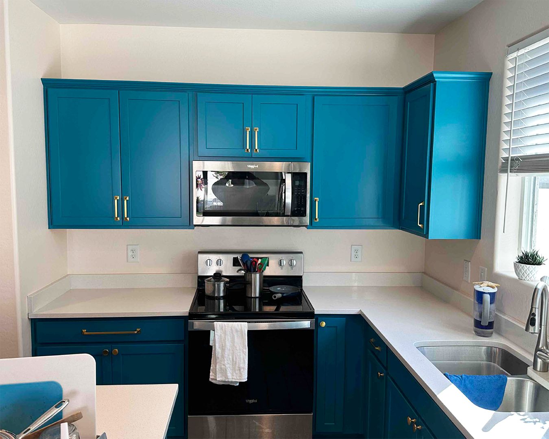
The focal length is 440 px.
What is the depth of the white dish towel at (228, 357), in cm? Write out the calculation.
Edge pixels: (229, 322), (228, 384)
True size: about 34.2 cm
Apparent size = sqrt((229 - 228)^2 + (384 - 322)^2) = 62 px
Distance = focal length * true size / apparent size = 440 * 34.2 / 62 = 242.7 cm
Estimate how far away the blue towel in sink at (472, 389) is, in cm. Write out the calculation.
Edge pixels: (445, 376), (507, 377)
True size: about 23.5 cm
Apparent size = sqrt((507 - 445)^2 + (377 - 376)^2) = 62 px
Distance = focal length * true size / apparent size = 440 * 23.5 / 62 = 166.8 cm
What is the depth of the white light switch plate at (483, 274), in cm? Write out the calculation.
Edge pixels: (482, 266), (482, 281)
True size: about 8.1 cm
Apparent size = 281 - 266 = 15 px
Distance = focal length * true size / apparent size = 440 * 8.1 / 15 = 237.6 cm
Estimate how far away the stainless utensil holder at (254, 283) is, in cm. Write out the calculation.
Edge pixels: (253, 272), (253, 298)
True size: about 15.9 cm
Apparent size = 298 - 272 = 26 px
Distance = focal length * true size / apparent size = 440 * 15.9 / 26 = 269.1 cm
